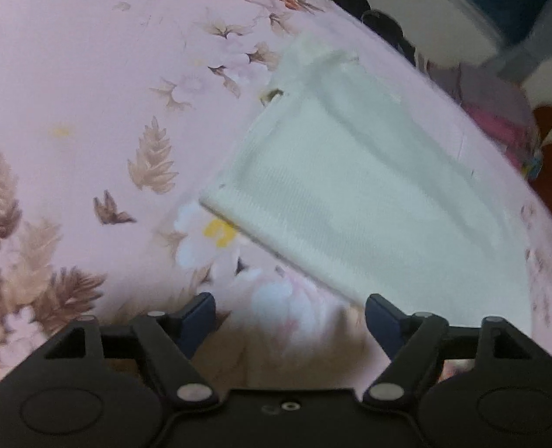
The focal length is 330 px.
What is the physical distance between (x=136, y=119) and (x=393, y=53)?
44.6cm

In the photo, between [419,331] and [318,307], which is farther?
[318,307]

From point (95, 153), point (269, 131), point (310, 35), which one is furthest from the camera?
point (310, 35)

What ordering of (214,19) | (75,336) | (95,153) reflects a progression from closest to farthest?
(75,336) < (95,153) < (214,19)

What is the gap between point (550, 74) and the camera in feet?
4.279

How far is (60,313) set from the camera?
0.115m

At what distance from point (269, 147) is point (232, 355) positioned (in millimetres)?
137

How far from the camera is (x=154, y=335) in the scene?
0.284 ft

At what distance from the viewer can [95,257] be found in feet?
0.440

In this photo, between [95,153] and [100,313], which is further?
[95,153]

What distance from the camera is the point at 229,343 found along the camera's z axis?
0.486ft

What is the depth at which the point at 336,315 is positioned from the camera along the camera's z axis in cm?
18.5

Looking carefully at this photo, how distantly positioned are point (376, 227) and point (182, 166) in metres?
0.145

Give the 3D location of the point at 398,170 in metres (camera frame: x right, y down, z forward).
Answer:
(0.114, -0.050, 0.287)

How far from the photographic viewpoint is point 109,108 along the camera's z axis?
170 millimetres

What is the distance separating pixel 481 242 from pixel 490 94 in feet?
4.693

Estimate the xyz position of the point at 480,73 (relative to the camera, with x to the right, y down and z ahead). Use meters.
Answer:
(1.099, -0.824, 1.373)

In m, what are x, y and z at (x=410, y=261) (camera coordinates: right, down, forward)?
(0.105, 0.029, 0.239)

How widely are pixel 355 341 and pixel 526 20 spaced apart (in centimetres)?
219.7

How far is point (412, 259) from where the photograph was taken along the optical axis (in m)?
0.242

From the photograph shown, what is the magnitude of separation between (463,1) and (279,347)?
2075 millimetres

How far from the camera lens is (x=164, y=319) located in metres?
0.104

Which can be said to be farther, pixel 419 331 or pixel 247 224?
pixel 247 224
